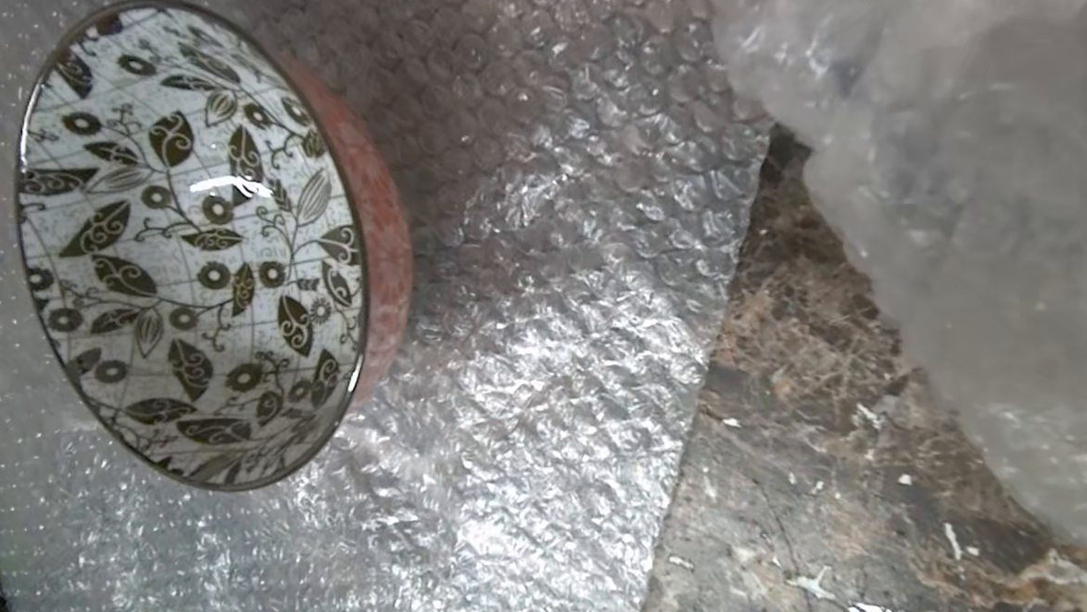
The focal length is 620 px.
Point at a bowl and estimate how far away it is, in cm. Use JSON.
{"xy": [208, 210], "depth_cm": 20.8}
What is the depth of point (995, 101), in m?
0.10
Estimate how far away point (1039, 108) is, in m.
0.10
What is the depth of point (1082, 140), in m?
0.10
